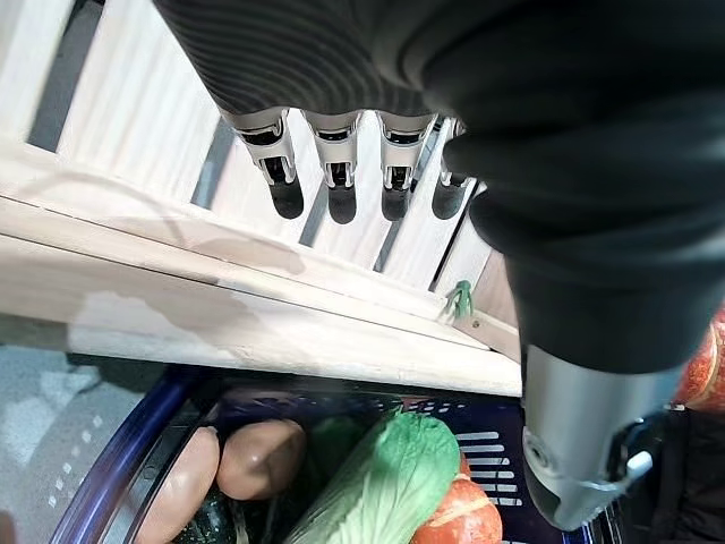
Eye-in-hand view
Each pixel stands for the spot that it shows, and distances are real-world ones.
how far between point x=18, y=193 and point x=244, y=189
0.114 m
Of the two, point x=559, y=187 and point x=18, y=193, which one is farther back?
Point x=18, y=193
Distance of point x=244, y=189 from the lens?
0.237 m
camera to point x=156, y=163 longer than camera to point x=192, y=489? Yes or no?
No
